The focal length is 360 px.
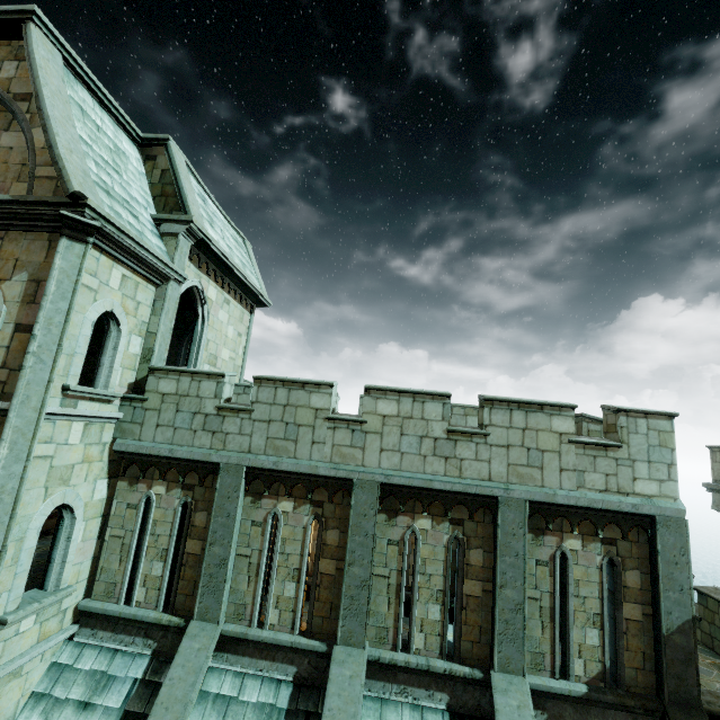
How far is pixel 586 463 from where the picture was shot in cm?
790

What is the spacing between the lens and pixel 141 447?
8839mm

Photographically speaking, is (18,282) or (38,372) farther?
(18,282)

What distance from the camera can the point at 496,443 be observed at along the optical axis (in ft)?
26.7

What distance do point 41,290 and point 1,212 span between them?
1.89 m

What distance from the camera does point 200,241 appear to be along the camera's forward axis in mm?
11332

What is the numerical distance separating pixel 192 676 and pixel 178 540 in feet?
8.80

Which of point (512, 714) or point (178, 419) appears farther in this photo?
point (178, 419)

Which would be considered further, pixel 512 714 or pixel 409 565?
pixel 409 565

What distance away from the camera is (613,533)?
7.74 metres

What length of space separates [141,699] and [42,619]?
2.66 m

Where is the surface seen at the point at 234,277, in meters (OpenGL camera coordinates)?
(-4.81, 3.15, -13.89)

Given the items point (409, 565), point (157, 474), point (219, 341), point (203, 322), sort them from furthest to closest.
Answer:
1. point (219, 341)
2. point (203, 322)
3. point (409, 565)
4. point (157, 474)

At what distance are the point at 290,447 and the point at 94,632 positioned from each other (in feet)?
19.9

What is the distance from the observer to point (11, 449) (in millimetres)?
6659

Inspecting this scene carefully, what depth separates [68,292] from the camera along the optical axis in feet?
24.3

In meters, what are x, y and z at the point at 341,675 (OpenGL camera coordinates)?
(-0.36, -6.29, -7.16)

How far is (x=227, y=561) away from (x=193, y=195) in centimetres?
1050

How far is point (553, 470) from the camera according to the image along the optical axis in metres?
7.91

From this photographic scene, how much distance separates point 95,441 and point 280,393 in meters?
4.43

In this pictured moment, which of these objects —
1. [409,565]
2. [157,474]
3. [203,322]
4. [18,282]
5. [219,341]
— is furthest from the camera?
[219,341]

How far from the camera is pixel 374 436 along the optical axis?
8.41 meters

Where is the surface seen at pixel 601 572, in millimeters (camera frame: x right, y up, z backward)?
(5100, -4513, -7603)
